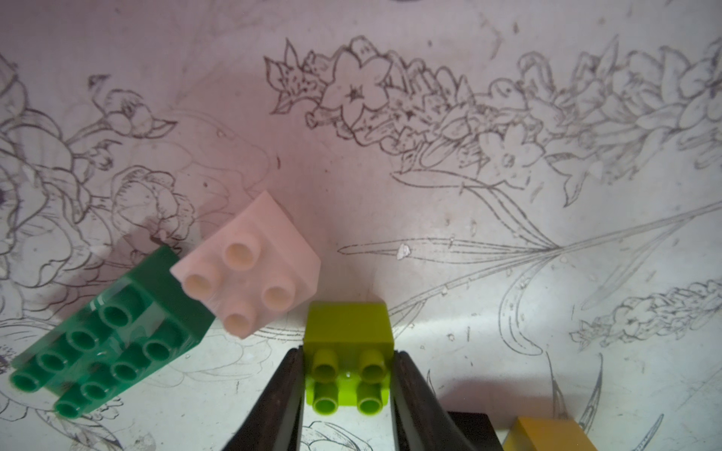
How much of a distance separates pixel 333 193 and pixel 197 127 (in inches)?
1.83

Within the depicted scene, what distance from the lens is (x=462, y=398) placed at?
126 mm

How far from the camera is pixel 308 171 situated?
0.278 ft

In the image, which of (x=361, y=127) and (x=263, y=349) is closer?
(x=361, y=127)

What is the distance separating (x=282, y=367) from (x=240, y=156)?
0.212 feet

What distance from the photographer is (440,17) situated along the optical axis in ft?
0.229

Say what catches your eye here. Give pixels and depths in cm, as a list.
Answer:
- white square brick [250, 274]: 7.6 cm
- lime square brick [347, 327]: 9.1 cm
- long dark green brick [109, 344]: 8.6 cm

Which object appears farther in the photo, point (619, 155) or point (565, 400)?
point (565, 400)

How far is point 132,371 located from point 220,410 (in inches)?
2.27

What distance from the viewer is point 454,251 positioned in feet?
0.315

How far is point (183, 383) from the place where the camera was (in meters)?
0.120

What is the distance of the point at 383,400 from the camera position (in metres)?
0.092

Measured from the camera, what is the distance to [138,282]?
0.079 metres

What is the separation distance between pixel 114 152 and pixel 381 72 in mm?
88

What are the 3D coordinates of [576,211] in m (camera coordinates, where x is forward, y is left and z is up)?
(0.091, -0.081, 0.003)

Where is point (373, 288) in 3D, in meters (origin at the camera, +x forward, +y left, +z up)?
(0.102, -0.010, -0.025)

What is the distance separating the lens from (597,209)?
91 millimetres

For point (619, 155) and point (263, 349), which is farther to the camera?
point (263, 349)
